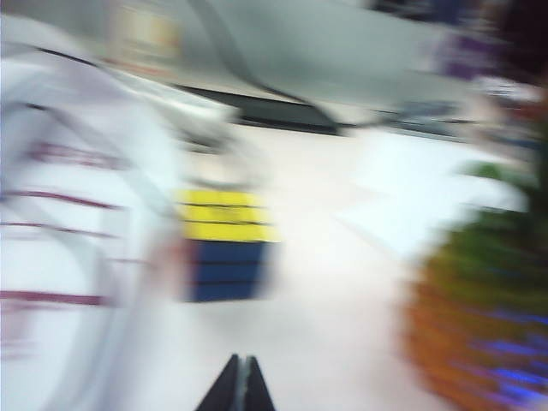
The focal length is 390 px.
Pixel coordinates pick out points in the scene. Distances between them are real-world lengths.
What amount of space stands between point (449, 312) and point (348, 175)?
0.293 meters

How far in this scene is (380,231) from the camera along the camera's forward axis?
16.10 inches

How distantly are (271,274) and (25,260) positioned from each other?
6.68 inches

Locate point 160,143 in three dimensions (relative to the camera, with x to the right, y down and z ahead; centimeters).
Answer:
(-11.7, -6.1, 37.7)

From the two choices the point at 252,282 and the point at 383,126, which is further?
the point at 383,126

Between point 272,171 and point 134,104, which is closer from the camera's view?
point 134,104

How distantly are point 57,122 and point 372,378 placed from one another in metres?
0.333

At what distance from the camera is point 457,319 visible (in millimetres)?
223

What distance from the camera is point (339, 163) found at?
52.1 centimetres

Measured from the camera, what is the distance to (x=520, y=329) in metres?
0.204

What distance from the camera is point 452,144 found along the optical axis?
70.8 centimetres

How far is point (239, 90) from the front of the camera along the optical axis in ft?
2.191

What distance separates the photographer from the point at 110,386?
0.679ft

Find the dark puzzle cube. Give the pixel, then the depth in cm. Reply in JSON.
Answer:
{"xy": [227, 245], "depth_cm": 24.8}

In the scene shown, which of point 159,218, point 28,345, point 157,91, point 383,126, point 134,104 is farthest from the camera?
point 383,126

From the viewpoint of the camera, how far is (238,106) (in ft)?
1.915

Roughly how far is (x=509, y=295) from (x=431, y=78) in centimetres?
66.0

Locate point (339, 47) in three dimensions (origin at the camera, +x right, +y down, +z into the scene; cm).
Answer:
(10.2, -28.0, 68.6)
